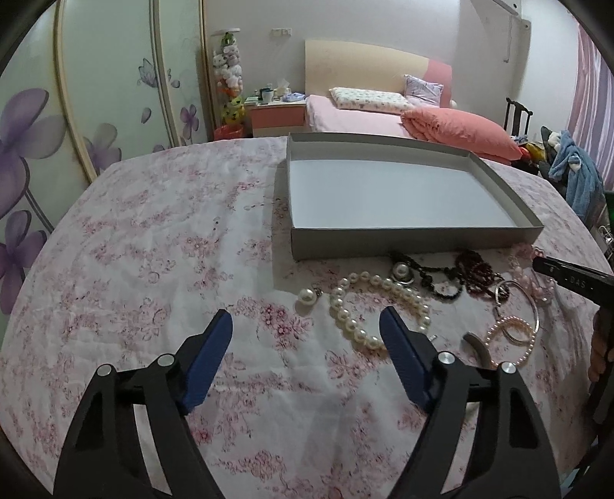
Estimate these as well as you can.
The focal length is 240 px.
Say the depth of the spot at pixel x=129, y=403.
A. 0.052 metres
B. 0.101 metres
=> A
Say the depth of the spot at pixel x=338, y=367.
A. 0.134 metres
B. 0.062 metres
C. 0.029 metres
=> A
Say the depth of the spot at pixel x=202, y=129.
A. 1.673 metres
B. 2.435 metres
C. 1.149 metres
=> A
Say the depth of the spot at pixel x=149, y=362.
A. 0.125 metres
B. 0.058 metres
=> A
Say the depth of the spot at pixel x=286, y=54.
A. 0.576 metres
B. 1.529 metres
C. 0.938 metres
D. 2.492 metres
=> B
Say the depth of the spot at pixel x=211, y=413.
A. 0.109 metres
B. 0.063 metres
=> A
